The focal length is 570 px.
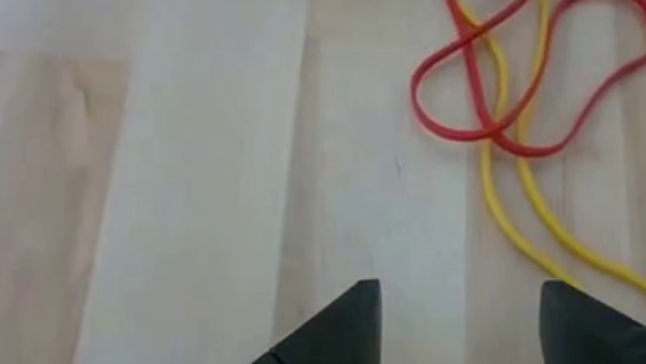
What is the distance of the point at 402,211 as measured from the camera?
0.143m

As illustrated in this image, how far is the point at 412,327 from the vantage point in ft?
0.439

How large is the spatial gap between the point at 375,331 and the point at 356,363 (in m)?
0.013

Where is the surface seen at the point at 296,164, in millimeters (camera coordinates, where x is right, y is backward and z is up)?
(-6, -148, 4)

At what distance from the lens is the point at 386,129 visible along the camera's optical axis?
0.494 feet

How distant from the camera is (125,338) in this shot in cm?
13.7

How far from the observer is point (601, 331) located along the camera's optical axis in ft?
0.249

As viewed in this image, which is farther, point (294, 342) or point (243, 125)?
point (243, 125)

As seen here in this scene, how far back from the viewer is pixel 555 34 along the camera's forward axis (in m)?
0.158

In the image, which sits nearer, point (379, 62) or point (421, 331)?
point (421, 331)

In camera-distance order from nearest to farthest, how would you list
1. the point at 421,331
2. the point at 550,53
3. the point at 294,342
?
the point at 294,342, the point at 421,331, the point at 550,53

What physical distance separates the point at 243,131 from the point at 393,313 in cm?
6.0

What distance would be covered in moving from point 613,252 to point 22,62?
0.160 meters

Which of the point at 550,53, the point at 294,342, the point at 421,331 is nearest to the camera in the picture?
the point at 294,342

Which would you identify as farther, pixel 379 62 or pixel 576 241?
pixel 379 62

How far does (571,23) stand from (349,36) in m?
0.065

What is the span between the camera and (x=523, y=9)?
16.1cm

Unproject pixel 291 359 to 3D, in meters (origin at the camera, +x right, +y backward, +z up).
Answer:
(-0.004, -0.073, -0.022)

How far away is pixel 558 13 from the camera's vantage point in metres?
0.159

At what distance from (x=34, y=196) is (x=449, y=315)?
104 millimetres

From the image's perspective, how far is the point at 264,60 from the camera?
0.158m

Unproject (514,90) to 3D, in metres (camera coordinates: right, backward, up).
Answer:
(0.053, -0.152, 0.025)

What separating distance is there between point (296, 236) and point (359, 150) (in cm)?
2.8
